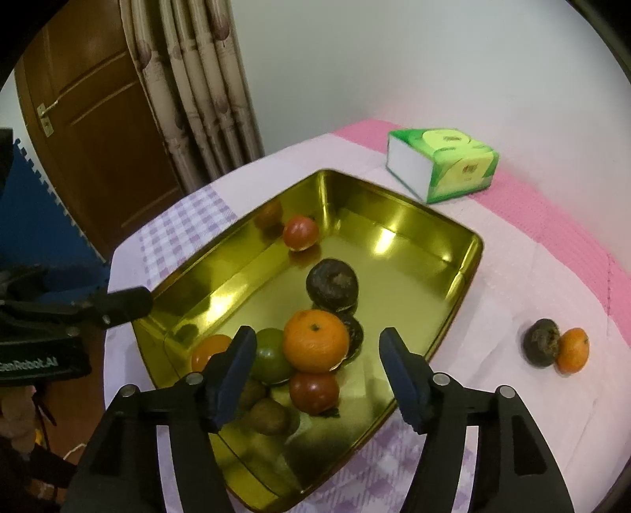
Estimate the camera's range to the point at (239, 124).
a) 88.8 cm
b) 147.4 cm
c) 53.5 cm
a
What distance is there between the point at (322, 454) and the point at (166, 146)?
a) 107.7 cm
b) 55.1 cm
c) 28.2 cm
a
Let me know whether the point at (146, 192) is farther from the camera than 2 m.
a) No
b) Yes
a
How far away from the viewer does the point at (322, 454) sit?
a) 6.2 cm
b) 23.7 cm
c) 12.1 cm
c
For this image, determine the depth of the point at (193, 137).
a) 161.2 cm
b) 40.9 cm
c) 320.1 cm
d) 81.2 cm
d
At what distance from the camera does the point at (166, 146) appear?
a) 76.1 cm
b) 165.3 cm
a
